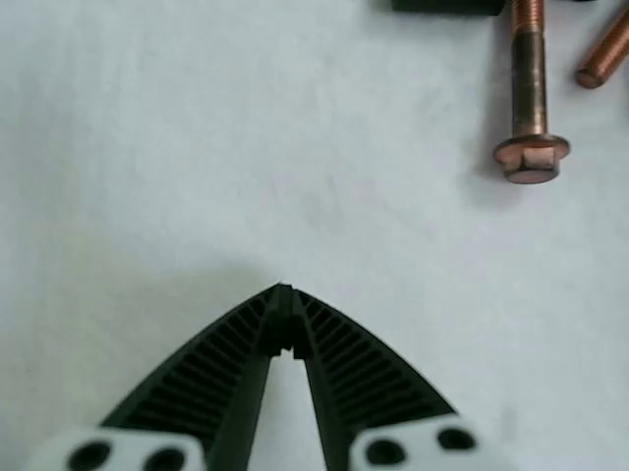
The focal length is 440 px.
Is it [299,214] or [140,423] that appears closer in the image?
[140,423]

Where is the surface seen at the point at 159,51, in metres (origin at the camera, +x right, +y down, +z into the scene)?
(-0.054, -0.064, 0.156)

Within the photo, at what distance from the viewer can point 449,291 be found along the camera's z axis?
138 millimetres

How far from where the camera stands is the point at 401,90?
149 millimetres

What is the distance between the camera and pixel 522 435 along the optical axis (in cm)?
13.1

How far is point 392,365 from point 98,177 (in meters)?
0.12

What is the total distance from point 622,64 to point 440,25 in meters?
0.06

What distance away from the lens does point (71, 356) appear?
142 millimetres

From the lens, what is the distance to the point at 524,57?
0.14 meters

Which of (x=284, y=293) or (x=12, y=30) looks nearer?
(x=284, y=293)

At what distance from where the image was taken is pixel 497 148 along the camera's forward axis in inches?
5.50

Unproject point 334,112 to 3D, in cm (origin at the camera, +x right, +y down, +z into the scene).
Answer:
(0.7, -4.1, 14.9)

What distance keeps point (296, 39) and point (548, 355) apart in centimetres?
13.0

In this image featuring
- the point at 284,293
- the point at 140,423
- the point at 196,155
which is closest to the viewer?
the point at 140,423

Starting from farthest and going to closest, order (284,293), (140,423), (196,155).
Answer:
1. (196,155)
2. (284,293)
3. (140,423)

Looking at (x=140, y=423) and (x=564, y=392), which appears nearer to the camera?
(x=140, y=423)

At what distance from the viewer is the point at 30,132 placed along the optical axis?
154mm

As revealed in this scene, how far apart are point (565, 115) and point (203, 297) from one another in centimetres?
13.1

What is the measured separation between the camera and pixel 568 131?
14.4 centimetres

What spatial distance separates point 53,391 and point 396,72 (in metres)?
0.15

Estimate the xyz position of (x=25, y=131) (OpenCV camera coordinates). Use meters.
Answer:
(-0.100, -0.036, 0.154)

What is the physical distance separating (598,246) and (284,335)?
0.10 meters

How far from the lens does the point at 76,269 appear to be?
0.15m
